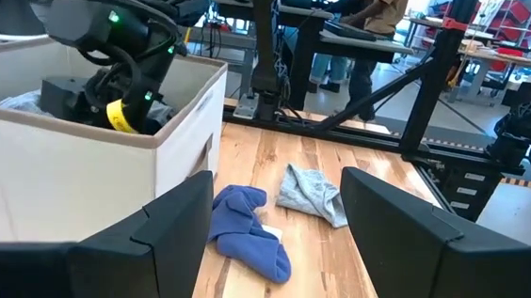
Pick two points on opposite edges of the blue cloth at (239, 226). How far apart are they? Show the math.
True size ≈ 12.5 cm
Opposite edges: (226, 187), (255, 270)
Size in the image = √((255 − 226)² + (270 − 187)²) = 88 px
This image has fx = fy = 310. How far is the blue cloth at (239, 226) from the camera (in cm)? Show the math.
Distance from the camera = focal length × true size ÷ size in the image = 310 × 12.5 ÷ 88 = 44.0 cm
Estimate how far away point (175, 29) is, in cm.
31.0
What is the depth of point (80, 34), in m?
0.265
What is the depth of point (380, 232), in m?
0.080
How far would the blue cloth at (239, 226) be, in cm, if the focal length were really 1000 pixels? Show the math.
Distance from the camera = focal length × true size ÷ size in the image = 1000 × 12.5 ÷ 88 = 142.0 cm
